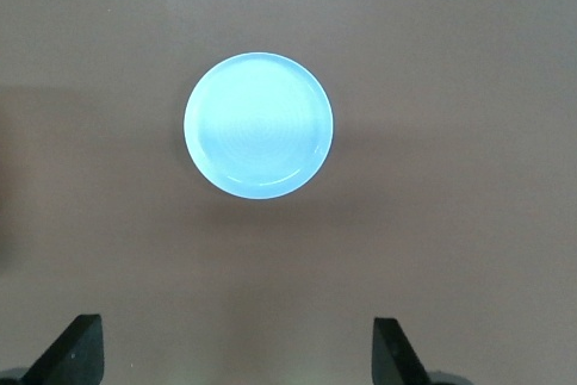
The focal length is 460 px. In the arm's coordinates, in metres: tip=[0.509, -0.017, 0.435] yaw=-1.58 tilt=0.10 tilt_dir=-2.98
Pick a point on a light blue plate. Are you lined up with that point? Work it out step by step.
Light blue plate: at (258, 113)
Going straight down, the gripper lands at: (254, 133)
Gap right in the image: about 0.005 m
Gap up in the image: about 0.025 m
Image right, in the arm's axes = (cos(yaw), sin(yaw)) = (cos(-1.58), sin(-1.58)) = (-0.009, -1.000)
Image up, in the arm's axes = (-sin(yaw), cos(yaw)) = (1.000, -0.009)
Move = gap right * image right + gap up * image up = 0.005 * (-0.009, -1.000) + 0.025 * (1.000, -0.009) = (0.025, -0.005) m
Goal = tip + move = (0.509, -0.017) + (0.025, -0.005) = (0.534, -0.022) m
Length of the move = sqrt(0.025^2 + (-0.005)^2) = 0.025 m
Lined up (within 0.02 m)? 0.025 >= 0.02, so no
